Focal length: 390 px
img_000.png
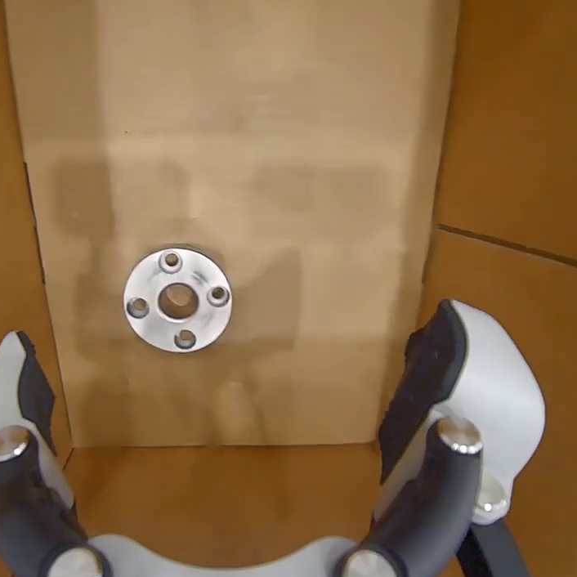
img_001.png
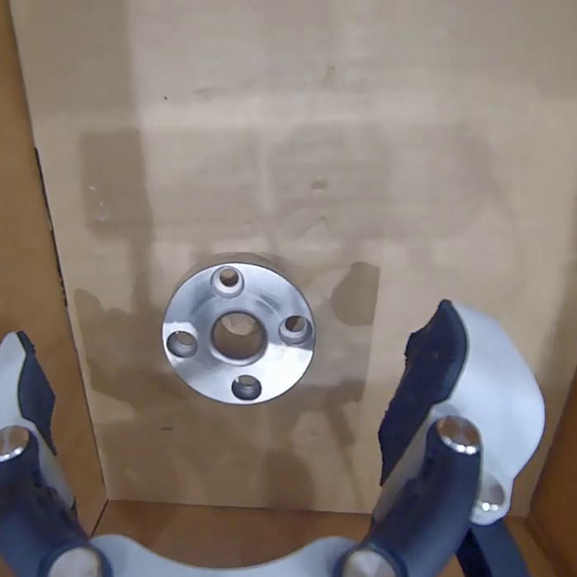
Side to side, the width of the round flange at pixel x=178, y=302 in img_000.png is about 2 inches.
